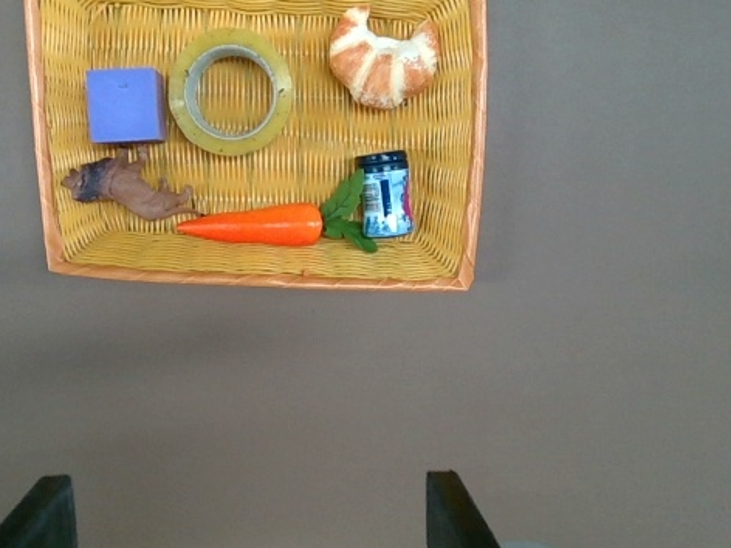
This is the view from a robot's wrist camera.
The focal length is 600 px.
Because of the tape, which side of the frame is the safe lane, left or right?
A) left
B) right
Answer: B
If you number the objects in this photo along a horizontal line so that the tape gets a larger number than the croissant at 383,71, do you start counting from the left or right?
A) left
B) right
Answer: B
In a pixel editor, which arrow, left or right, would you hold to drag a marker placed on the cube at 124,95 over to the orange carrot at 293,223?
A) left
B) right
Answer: B
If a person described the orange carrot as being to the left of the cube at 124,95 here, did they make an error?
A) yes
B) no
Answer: A
